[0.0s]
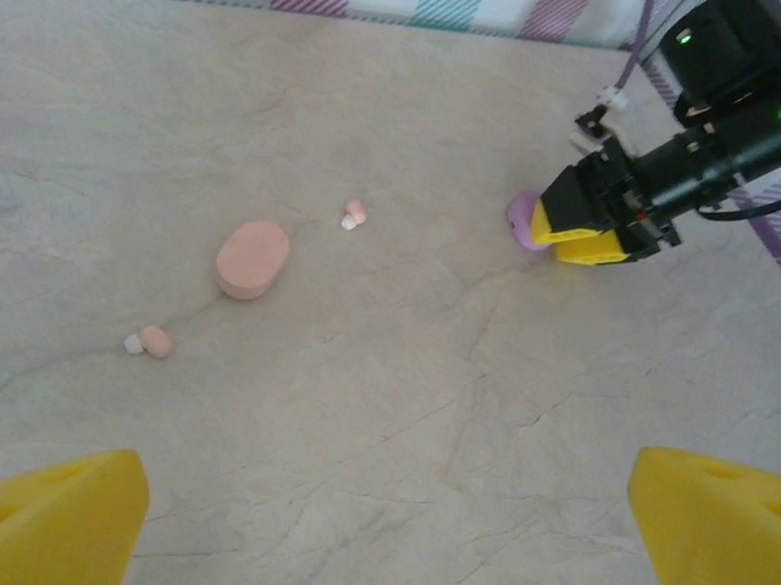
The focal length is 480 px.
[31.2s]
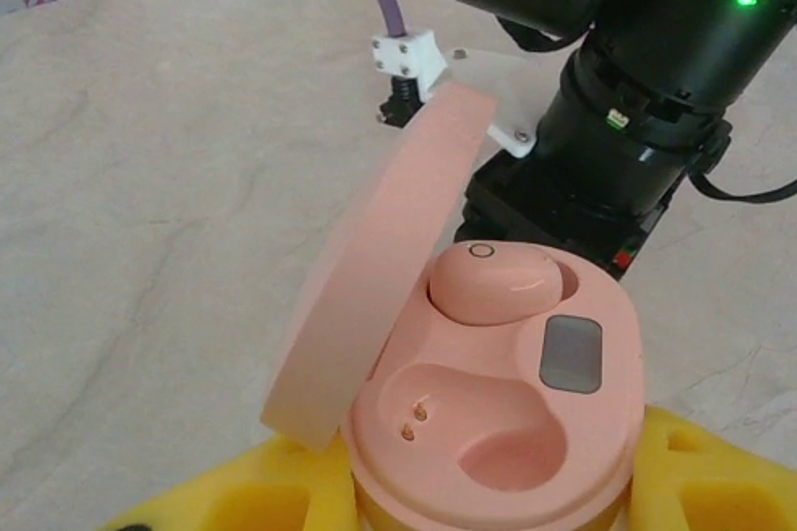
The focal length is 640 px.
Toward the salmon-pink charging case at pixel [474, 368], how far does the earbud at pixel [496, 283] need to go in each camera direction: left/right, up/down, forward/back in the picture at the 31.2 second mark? left: 0 centimetres, down: 1 centimetre and back: 1 centimetre
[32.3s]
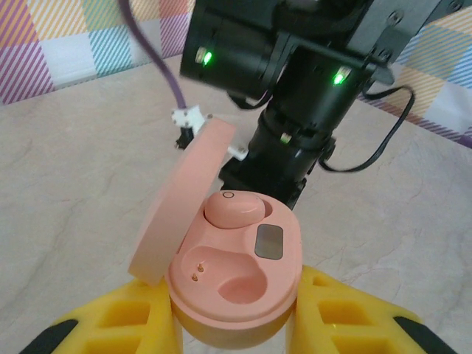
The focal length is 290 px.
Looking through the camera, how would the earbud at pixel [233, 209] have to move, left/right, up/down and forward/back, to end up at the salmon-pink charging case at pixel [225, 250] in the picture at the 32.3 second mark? left: 0 centimetres, down: 1 centimetre and back: 1 centimetre
